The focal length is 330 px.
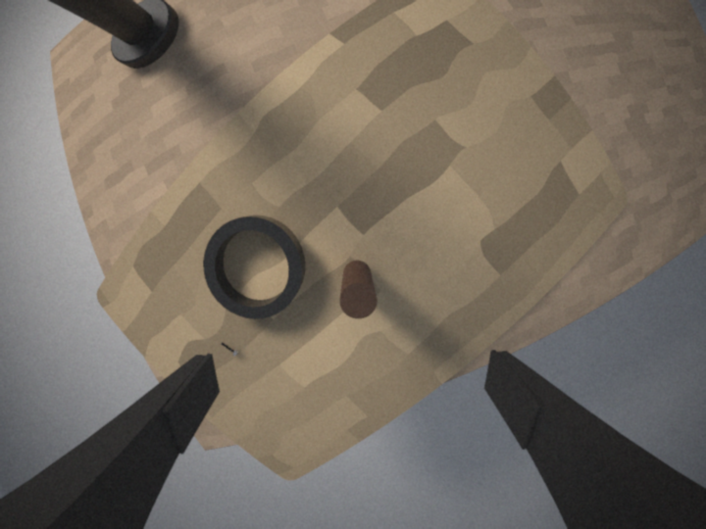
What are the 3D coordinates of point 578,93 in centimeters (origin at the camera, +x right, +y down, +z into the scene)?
(26.7, -20.3, 29.3)

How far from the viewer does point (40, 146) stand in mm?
907

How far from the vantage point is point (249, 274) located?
13.16 inches

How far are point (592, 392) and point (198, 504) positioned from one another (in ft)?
6.49

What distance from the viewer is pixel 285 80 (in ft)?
0.97

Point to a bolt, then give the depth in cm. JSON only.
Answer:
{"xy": [231, 350], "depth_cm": 34.7}

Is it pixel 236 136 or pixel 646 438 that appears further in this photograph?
pixel 646 438

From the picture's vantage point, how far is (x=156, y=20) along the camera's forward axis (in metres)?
0.26

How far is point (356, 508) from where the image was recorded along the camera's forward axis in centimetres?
123.8

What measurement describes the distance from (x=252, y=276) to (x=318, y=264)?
0.232ft

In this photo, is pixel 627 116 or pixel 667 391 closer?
pixel 627 116

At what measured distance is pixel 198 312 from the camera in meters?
0.34

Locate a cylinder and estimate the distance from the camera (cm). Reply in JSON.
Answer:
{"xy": [358, 291], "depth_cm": 24.4}

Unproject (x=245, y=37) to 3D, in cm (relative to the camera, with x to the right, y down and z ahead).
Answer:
(-11.5, -24.3, 28.5)

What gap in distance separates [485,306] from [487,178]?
13.6 centimetres

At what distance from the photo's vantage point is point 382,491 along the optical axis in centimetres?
121.0

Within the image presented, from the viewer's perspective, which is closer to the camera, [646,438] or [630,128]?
[630,128]

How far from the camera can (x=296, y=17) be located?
0.923ft

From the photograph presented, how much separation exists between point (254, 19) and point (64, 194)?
49.04 inches
